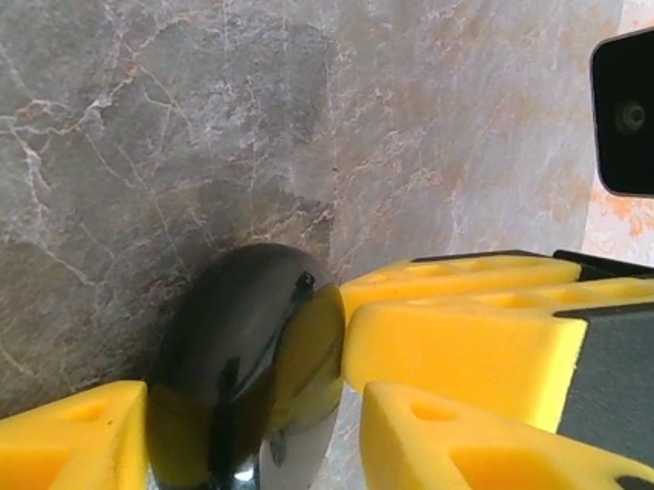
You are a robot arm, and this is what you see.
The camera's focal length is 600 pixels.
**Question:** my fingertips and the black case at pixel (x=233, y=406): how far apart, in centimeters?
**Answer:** Something like 0.8 cm.

